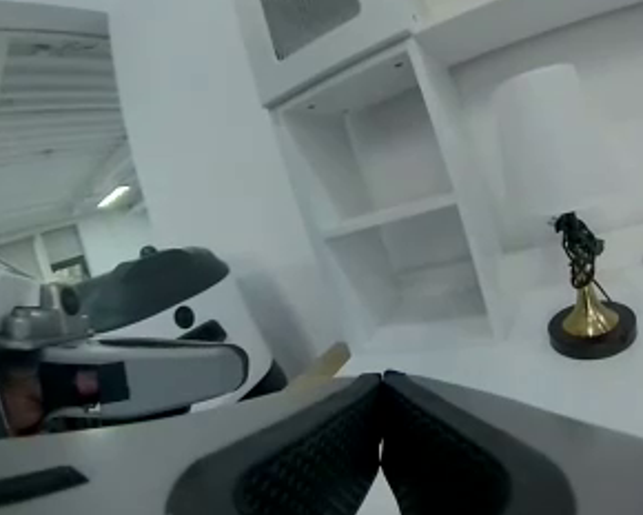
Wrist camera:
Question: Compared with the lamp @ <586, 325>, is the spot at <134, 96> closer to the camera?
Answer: Nope.

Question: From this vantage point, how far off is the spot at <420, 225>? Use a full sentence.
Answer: The camera sees the spot at <420, 225> at a depth of 736 mm.

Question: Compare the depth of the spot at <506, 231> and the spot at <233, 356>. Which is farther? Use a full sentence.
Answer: Measured from the camera, the farther of the spot at <506, 231> and the spot at <233, 356> is the spot at <506, 231>.

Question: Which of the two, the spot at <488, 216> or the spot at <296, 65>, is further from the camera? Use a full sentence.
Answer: Between the spot at <488, 216> and the spot at <296, 65>, the object deeper in the scene is the spot at <488, 216>.

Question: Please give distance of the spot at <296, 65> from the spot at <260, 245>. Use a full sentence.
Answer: From the spot at <296, 65> to the spot at <260, 245> it is 654 mm.

